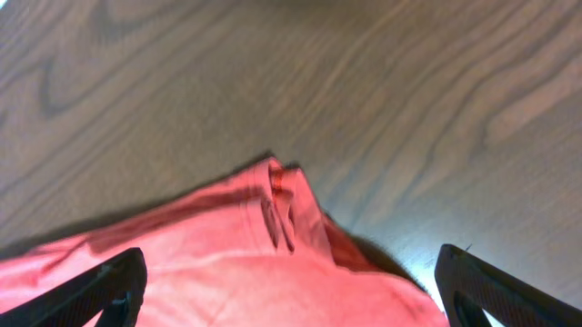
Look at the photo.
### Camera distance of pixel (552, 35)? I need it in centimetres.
19.6 centimetres

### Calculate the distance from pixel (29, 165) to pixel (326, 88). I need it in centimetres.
29.0 centimetres

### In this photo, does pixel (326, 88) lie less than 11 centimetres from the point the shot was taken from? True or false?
false

